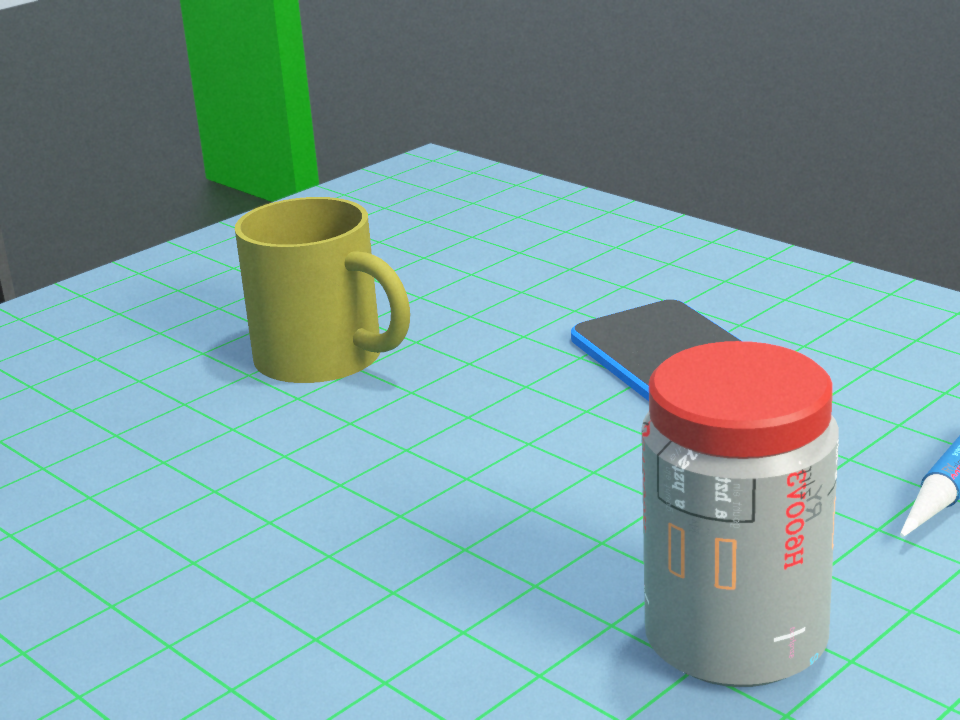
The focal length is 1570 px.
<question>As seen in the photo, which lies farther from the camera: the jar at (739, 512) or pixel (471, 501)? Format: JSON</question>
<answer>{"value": "pixel (471, 501)"}</answer>
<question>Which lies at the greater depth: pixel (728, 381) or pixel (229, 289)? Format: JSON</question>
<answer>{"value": "pixel (229, 289)"}</answer>
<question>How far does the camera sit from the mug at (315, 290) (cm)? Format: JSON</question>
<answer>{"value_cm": 80.2}</answer>
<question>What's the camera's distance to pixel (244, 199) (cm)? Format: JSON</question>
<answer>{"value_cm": 368.4}</answer>
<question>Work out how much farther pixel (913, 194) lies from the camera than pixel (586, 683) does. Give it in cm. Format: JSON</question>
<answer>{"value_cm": 286.6}</answer>
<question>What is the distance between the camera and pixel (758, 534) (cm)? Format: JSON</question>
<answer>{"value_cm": 54.6}</answer>
